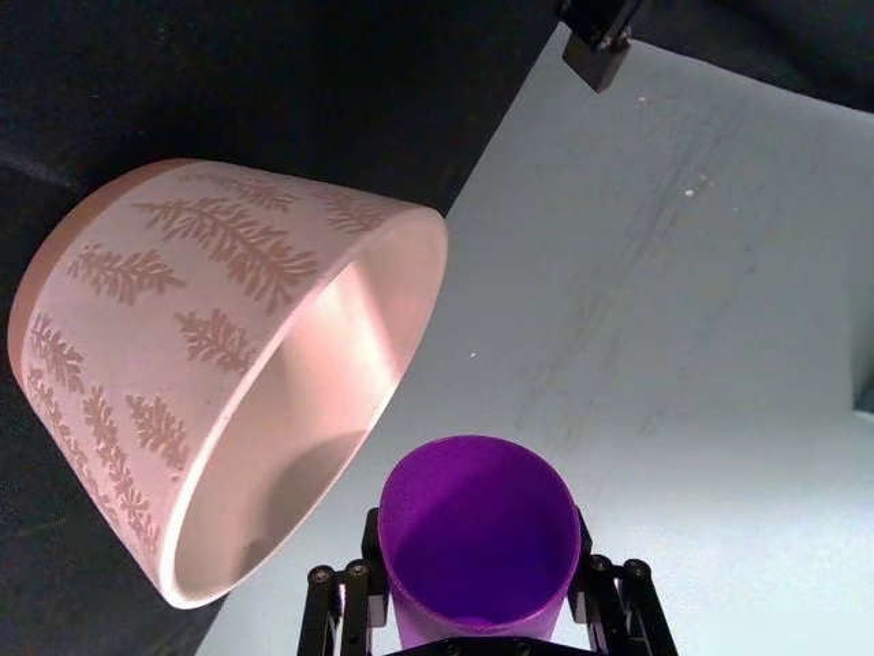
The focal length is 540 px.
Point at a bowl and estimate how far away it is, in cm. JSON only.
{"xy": [206, 371], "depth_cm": 10.8}
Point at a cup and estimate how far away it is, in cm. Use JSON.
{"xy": [478, 548], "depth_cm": 16.6}
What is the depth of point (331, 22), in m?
0.199
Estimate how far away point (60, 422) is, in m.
0.134
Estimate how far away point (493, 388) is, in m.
0.721
